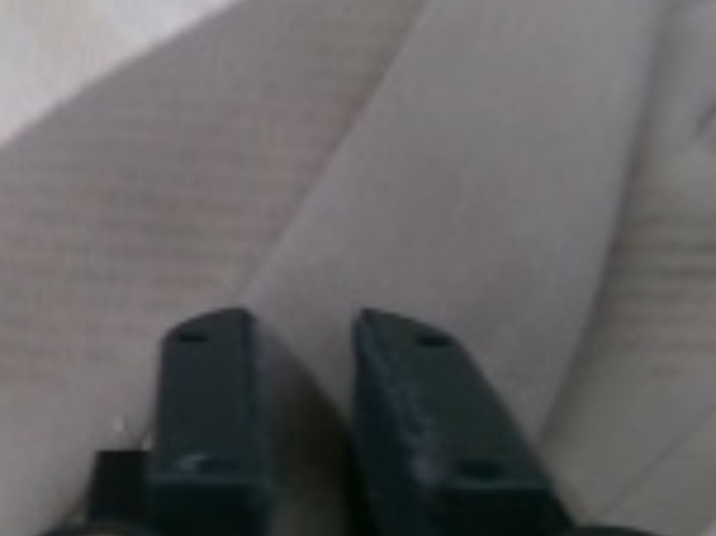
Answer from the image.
Q: Quick one: depth of point <225, 519>? A rough figure will do.
A: I'd estimate 70 mm.
Q: Tell me which of point <177, 434> and point <334, 158> sits nearer to the lens.
A: Going with point <177, 434>.
Q: How far away from the viewer does point <187, 206> sit? A rough figure will do.
A: Roughly 109 mm.
Q: Could you work out the distance between point <177, 467> and point <187, 206>? A rough figure will do.
A: It comes to 43 mm.
Q: Is point <177, 467> set back farther from the camera than point <595, 16>?
A: No
Q: Depth reading at point <490, 173>? A rough figure will do.
A: Maybe 105 mm.
Q: Estimate the distance that separates point <490, 173> and point <595, 16>. A rough figure will do.
A: Approximately 21 mm.
